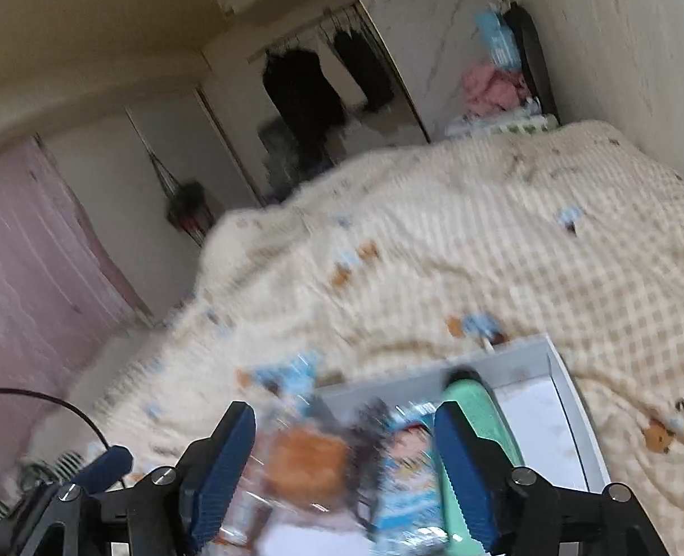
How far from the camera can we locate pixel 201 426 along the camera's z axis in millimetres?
386

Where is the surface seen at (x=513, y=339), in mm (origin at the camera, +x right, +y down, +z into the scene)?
(144, 48, 263)

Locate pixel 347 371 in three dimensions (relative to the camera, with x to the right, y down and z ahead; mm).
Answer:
(6, 90, 325)

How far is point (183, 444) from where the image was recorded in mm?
373

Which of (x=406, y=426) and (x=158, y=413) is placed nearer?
(x=406, y=426)

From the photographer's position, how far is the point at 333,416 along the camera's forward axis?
11.87 inches

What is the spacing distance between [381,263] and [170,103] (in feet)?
8.476

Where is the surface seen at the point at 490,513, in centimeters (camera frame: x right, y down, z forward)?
(3.4, 5.2, 6.0)

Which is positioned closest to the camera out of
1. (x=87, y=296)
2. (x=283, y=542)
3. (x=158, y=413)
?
(x=283, y=542)

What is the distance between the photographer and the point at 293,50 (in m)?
1.985

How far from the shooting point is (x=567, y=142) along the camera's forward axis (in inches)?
28.59

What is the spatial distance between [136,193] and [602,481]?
2.265m

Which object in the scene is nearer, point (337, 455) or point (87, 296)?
point (337, 455)

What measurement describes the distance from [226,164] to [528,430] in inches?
112.92

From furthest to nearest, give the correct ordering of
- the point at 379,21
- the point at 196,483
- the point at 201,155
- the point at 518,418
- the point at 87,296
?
the point at 201,155 → the point at 379,21 → the point at 87,296 → the point at 518,418 → the point at 196,483

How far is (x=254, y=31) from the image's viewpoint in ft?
6.908

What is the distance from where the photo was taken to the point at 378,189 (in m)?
0.912

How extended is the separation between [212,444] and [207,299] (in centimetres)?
80.2

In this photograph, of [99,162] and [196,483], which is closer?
[196,483]

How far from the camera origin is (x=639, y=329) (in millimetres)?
186

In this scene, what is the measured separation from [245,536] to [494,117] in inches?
55.46

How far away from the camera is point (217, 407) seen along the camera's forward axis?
400 mm

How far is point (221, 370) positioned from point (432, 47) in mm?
1931
